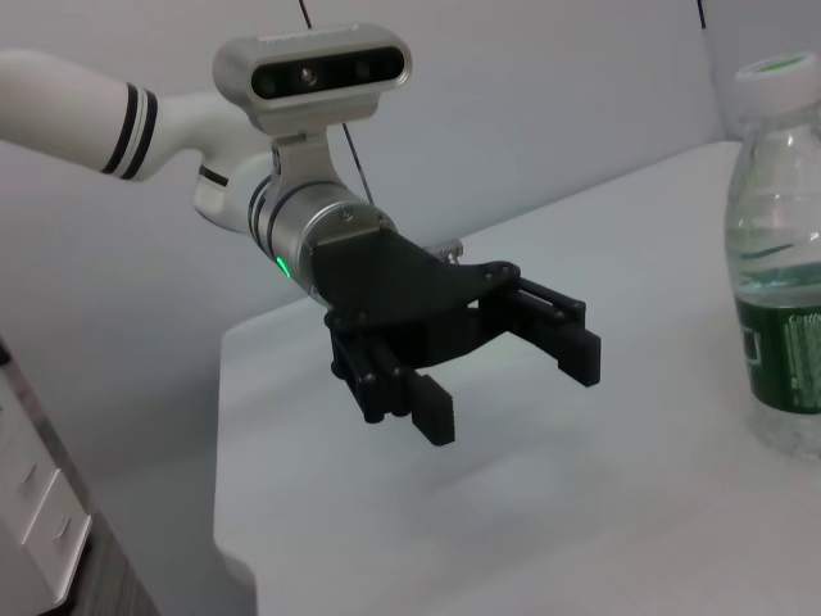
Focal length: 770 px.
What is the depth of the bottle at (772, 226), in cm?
35.7
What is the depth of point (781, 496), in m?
0.350
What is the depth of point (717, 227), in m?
0.663
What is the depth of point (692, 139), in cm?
87.3
